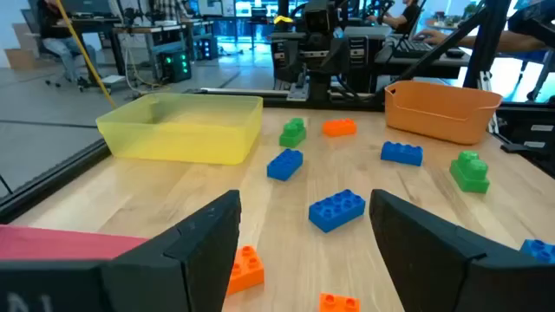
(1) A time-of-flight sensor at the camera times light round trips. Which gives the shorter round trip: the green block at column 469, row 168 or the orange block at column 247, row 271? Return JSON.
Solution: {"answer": "the orange block"}
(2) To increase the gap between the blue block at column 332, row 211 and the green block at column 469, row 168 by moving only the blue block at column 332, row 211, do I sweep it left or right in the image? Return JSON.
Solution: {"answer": "left"}
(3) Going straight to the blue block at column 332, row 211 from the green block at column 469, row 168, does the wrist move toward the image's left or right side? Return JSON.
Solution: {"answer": "left"}
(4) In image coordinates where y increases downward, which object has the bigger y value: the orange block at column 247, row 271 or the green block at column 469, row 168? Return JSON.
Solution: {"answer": "the orange block"}
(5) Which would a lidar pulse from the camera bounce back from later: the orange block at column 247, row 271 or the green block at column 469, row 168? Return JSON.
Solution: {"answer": "the green block"}
